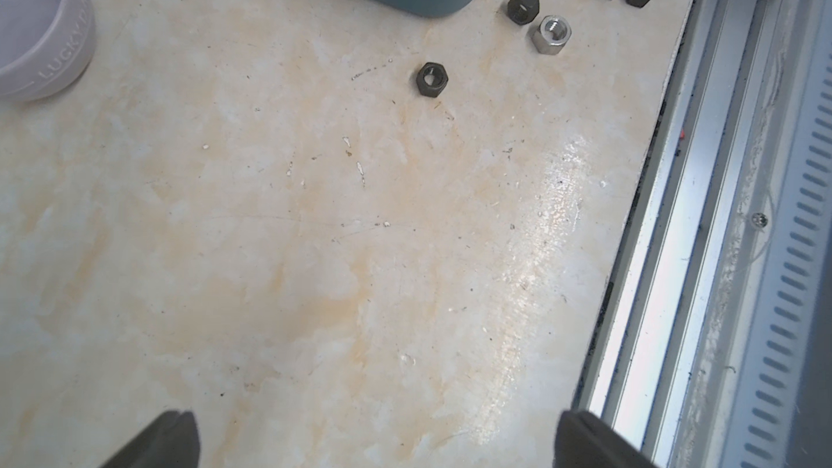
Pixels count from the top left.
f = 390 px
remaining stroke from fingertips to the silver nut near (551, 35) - 0.262 metres
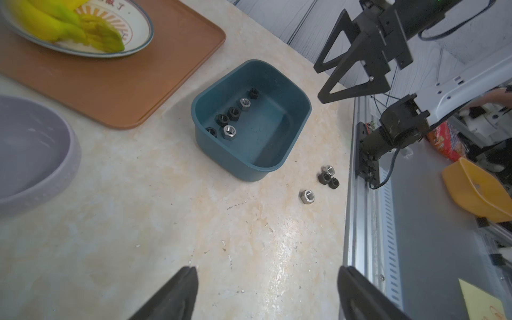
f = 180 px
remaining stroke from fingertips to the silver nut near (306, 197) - 0.213 metres
